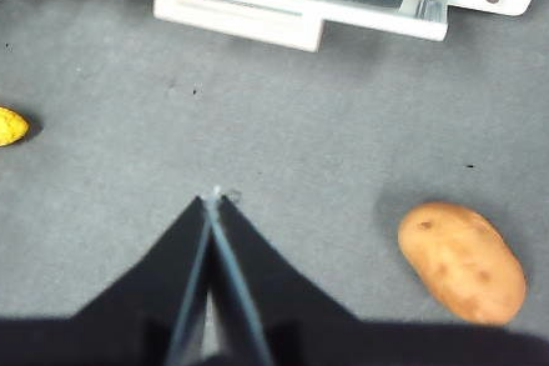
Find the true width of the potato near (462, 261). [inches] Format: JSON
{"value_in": 2.4}
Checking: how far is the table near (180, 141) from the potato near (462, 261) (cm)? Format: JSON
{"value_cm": 25.0}
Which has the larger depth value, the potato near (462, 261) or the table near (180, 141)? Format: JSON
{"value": "table"}
